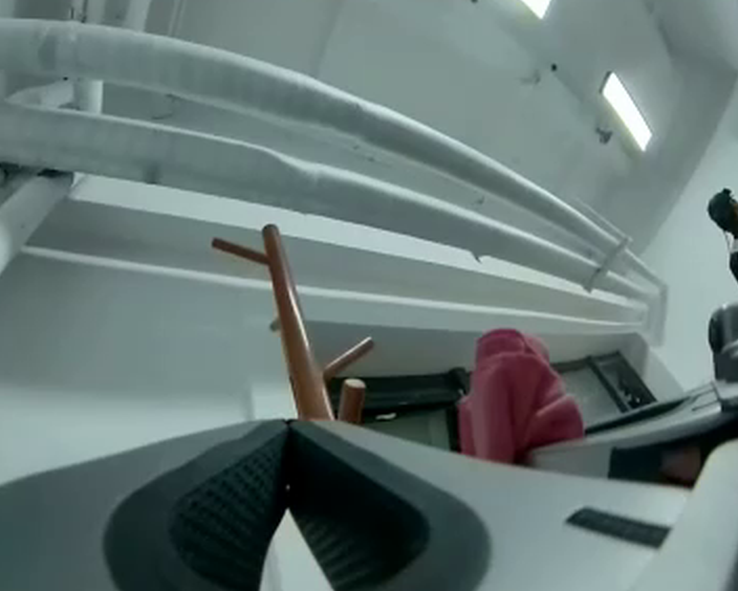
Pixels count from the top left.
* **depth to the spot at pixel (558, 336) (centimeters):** 168.5
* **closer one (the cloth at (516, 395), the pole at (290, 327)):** cloth
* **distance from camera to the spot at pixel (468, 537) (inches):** 2.0
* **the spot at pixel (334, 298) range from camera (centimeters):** 94.2
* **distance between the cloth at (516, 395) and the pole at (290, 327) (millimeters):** 260
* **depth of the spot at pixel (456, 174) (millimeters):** 890
